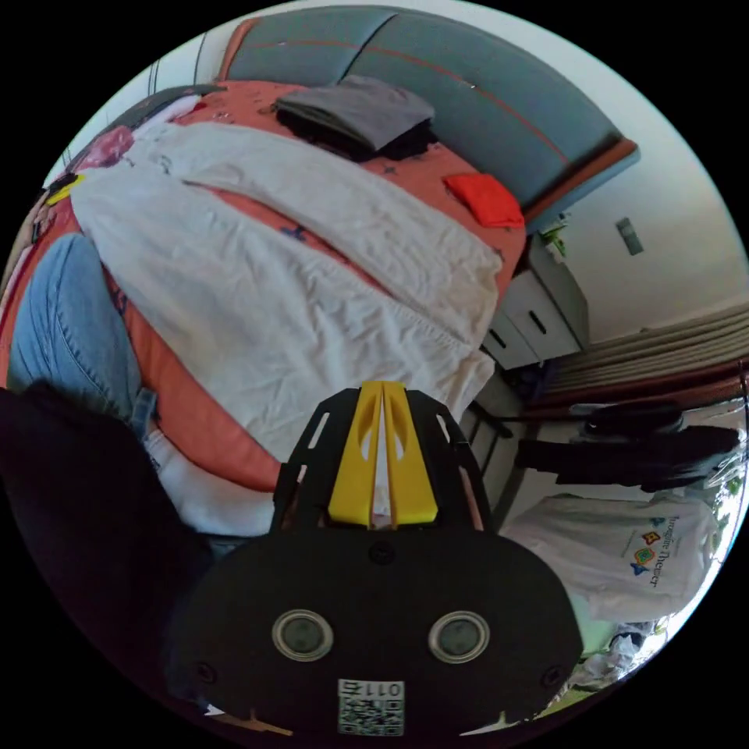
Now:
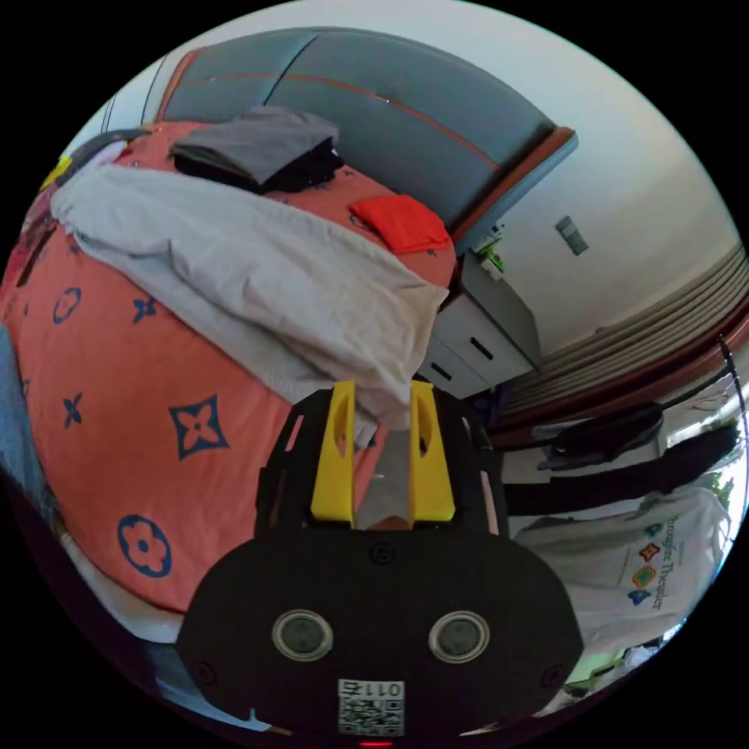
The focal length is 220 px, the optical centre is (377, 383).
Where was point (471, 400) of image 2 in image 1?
[519, 372]
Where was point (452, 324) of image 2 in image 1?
[515, 296]
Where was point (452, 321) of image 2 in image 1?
[516, 293]
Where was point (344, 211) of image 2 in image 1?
[439, 183]
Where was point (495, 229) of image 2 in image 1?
[562, 217]
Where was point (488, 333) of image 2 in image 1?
[546, 309]
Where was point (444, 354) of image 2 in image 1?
[503, 323]
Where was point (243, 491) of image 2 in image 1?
[381, 379]
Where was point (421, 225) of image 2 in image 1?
[501, 204]
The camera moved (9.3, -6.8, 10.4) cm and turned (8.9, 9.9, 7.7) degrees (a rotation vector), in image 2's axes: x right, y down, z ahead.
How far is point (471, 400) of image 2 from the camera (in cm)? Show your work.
Same point in image 1: (519, 372)
Lens distortion: too large to triangulate
Depth by eye ~ 109.5 cm
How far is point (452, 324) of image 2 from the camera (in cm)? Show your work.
Same point in image 1: (515, 296)
Lens distortion: too large to triangulate
Depth by eye ~ 75.4 cm
